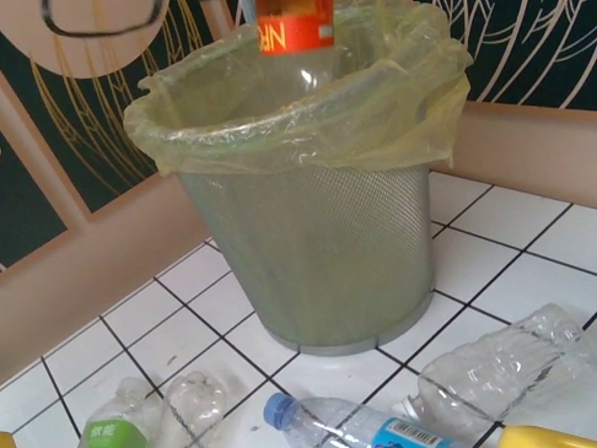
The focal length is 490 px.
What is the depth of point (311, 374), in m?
0.510
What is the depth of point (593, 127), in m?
0.503
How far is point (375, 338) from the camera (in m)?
0.498
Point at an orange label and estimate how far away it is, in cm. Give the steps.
Pixel: (295, 23)
Endpoints: (257, 15), (333, 15)
Size in the image = 333 - 257 = 76 px
Real size ≈ 5.5 cm
Depth = focal length · real size / size in the image = 490 · 5.5 / 76 = 35.5 cm
